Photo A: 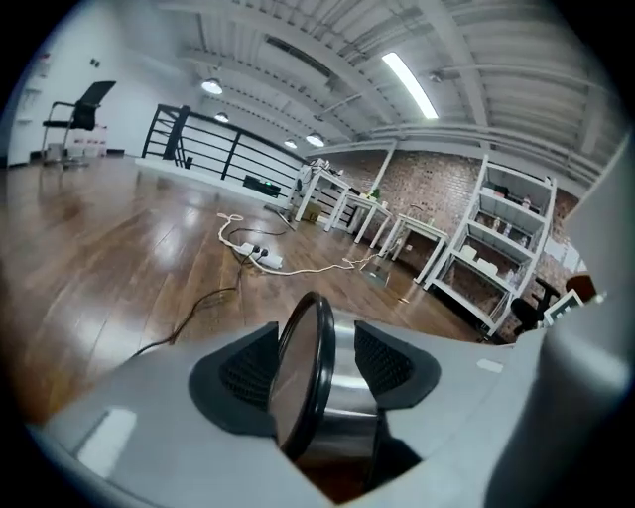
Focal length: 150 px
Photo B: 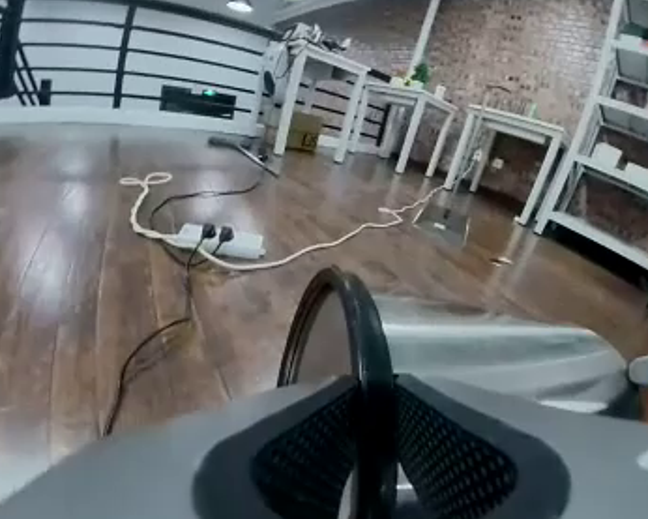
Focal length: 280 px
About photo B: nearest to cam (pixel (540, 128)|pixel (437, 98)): Pixel (540, 128)
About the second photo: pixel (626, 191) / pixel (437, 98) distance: 1.78 m
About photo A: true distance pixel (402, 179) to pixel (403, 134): 1.02 m
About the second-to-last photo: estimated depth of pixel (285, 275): 0.65 m
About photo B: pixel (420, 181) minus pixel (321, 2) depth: -1.96 m
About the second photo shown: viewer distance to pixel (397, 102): 2.38 m
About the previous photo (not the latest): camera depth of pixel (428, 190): 2.30 m
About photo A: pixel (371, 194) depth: 2.50 m
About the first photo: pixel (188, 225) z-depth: 0.62 m
